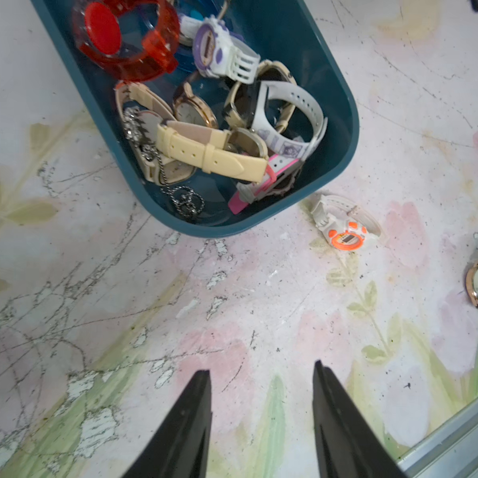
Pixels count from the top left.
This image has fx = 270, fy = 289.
- Would a leftward swipe starting at the orange-and-white watch at (346, 224), as seen by the camera, head toward the purple-and-white watch at (224, 57)?
Options: no | yes
- yes
- After a horizontal flip of the picture, which one should I tell a viewer is the rightmost, the purple-and-white watch at (224, 57) or the orange-and-white watch at (346, 224)?
Options: the purple-and-white watch | the orange-and-white watch
- the purple-and-white watch
- Which of the orange-and-white watch at (346, 224) or the purple-and-white watch at (224, 57) sits with a smaller gap to the image's upper border?
Options: the orange-and-white watch | the purple-and-white watch
- the purple-and-white watch
